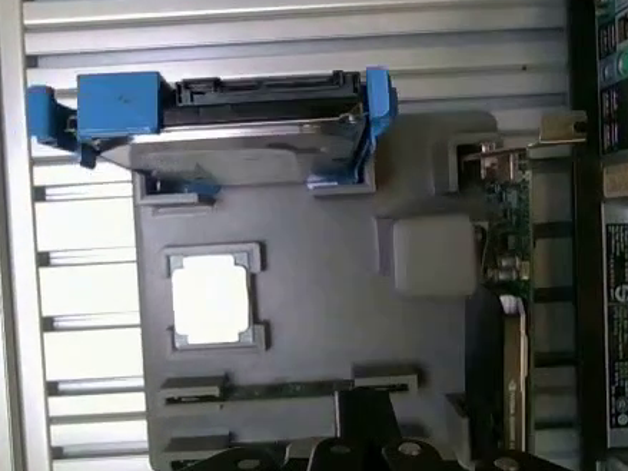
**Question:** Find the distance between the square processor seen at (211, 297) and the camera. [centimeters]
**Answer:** About 32.0 centimeters

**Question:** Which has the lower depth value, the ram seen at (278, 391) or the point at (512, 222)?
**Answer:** The point at (512, 222)

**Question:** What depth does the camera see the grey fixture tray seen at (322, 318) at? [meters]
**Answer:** About 0.333 meters

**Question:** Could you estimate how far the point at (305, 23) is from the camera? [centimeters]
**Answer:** About 34.1 centimeters

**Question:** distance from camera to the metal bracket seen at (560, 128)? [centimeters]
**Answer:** About 21.3 centimeters

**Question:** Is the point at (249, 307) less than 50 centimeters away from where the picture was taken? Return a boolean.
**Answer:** True

